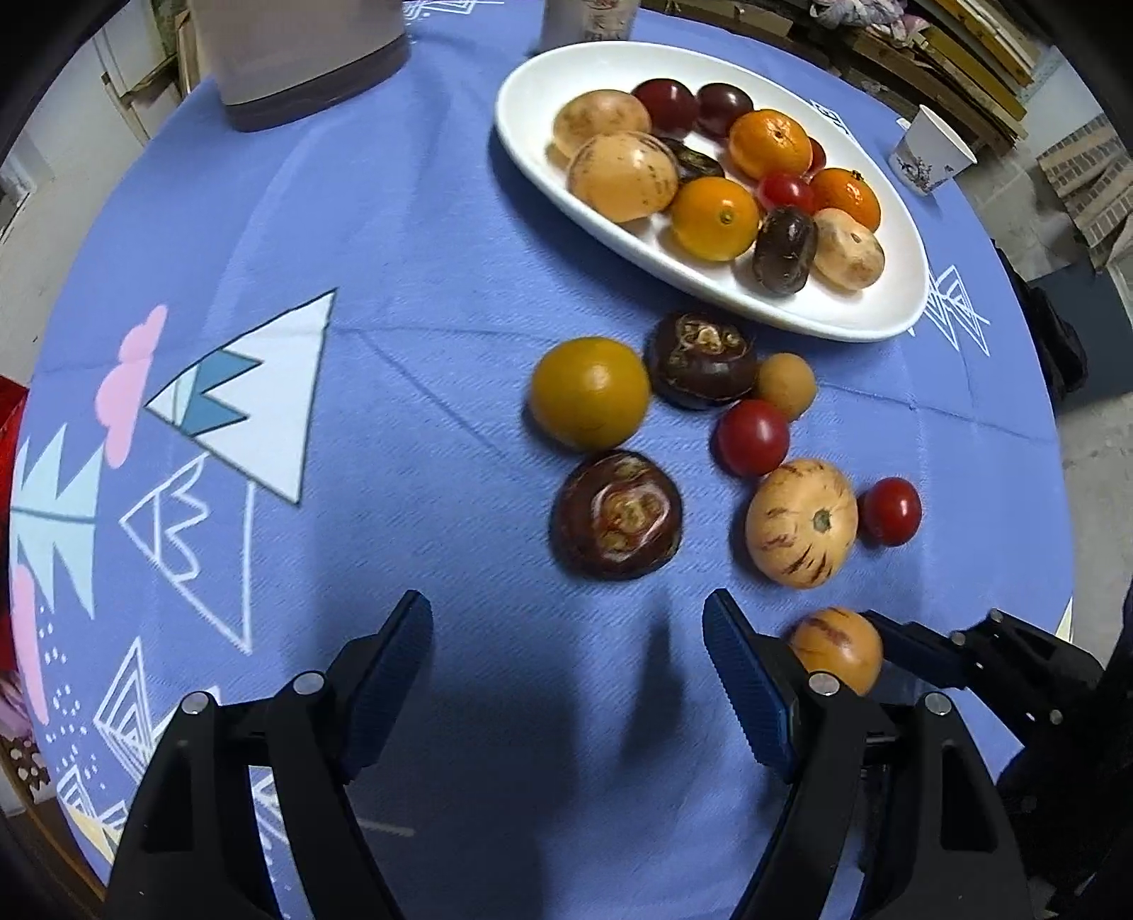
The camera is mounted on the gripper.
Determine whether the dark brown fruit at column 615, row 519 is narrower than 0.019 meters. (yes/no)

No.

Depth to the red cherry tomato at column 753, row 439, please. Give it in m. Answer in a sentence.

Its depth is about 0.140 meters.

